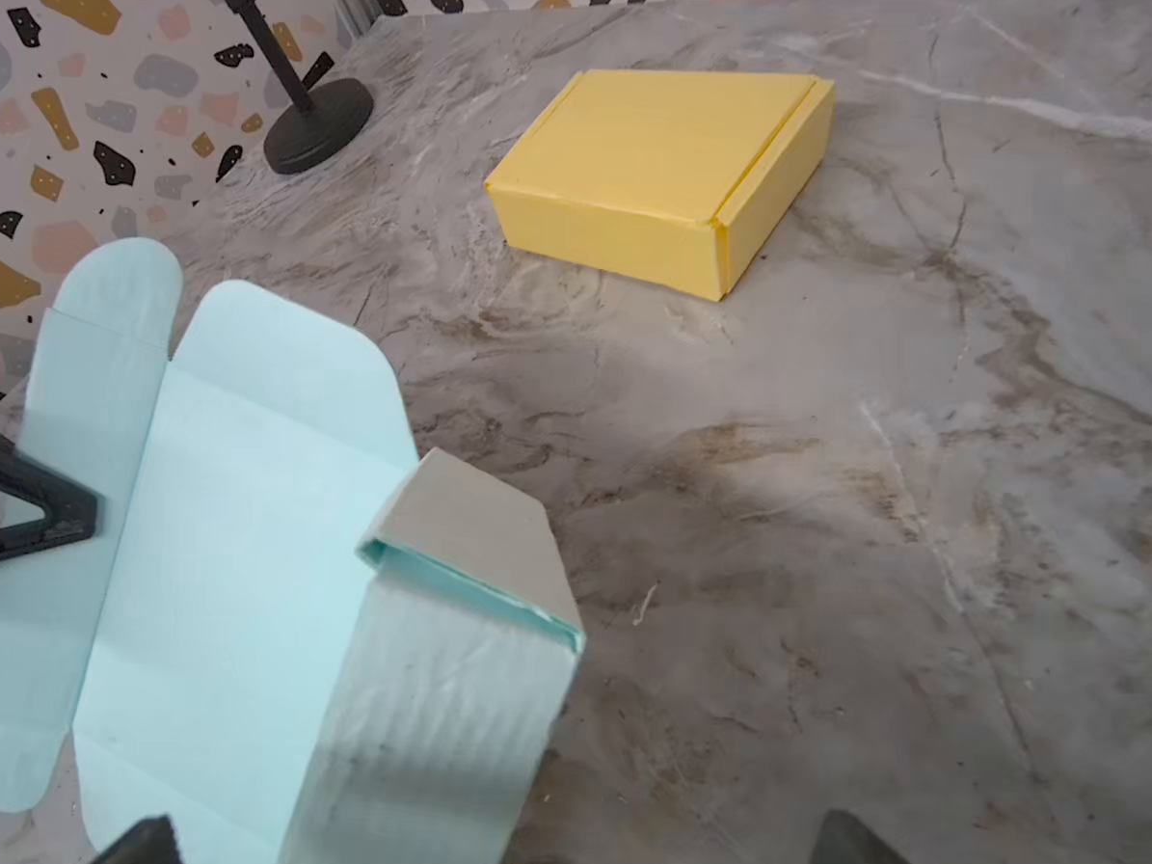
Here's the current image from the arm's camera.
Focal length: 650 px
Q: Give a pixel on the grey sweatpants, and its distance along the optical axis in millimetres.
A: no grey sweatpants in view
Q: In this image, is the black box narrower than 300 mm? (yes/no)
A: not in frame
Q: Give a pixel on the yellow box, and its distance along the optical axis in millimetres.
A: (661, 177), 321 mm
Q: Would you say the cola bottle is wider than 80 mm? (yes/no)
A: not in frame
